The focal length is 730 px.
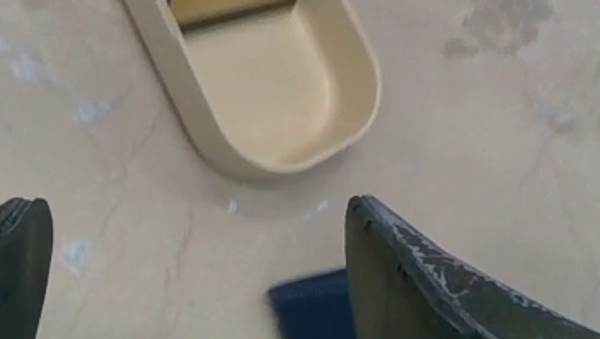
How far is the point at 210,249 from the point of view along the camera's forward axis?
1.222 feet

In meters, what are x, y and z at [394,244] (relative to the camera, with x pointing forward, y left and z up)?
(0.116, -0.014, -0.011)

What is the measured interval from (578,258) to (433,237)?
0.395 ft

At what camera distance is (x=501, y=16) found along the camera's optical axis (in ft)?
1.665

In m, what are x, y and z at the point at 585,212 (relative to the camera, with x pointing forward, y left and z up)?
(0.516, -0.191, -0.027)

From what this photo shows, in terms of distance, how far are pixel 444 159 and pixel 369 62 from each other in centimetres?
10.2

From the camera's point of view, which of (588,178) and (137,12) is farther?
(588,178)

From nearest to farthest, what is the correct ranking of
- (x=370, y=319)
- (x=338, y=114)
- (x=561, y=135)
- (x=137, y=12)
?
1. (x=370, y=319)
2. (x=137, y=12)
3. (x=338, y=114)
4. (x=561, y=135)

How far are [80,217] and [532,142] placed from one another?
30.6cm

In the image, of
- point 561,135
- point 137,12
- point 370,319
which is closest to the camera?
point 370,319

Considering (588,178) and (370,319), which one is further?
(588,178)

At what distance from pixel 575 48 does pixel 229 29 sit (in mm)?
281

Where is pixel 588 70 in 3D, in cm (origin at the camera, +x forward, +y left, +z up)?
(54.3, -20.7, 7.3)

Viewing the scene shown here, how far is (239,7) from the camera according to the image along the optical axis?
0.374 metres

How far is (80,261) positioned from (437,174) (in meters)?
0.222

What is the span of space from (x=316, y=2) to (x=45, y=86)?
15.1 centimetres

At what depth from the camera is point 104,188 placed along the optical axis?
34.8cm

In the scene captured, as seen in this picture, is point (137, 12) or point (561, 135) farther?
point (561, 135)

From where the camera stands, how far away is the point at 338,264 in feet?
1.345

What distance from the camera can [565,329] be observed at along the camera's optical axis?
8.9 cm

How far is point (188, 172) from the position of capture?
37.2cm

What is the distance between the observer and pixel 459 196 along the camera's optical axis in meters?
0.462

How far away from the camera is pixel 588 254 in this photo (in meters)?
0.511
